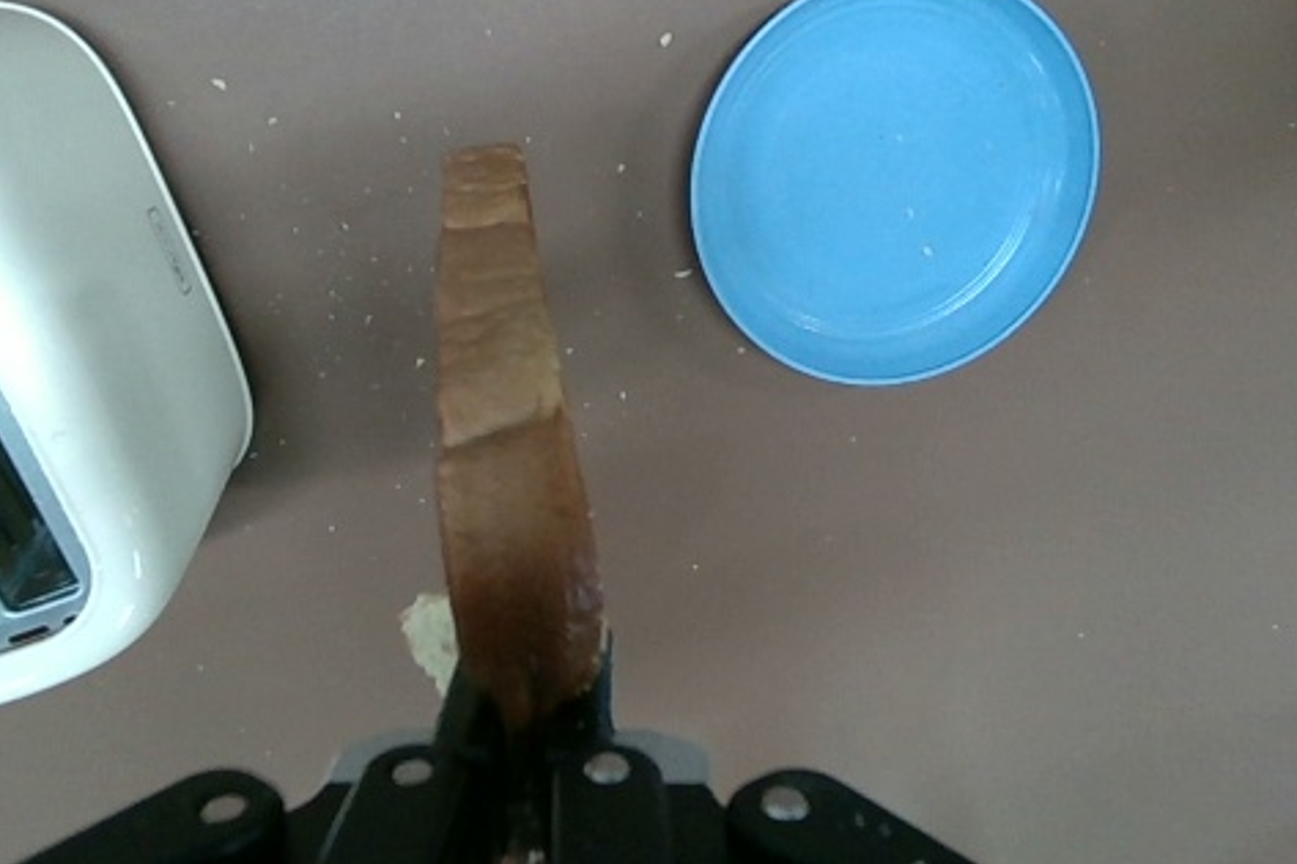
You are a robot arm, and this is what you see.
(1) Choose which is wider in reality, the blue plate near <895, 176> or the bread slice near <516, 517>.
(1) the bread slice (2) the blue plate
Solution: (2) the blue plate
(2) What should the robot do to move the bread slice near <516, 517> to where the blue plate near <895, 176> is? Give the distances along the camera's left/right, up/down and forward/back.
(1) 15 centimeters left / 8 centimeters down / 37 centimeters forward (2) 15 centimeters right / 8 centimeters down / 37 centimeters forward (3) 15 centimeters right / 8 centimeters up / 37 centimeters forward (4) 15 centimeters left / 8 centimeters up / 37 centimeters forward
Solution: (3) 15 centimeters right / 8 centimeters up / 37 centimeters forward
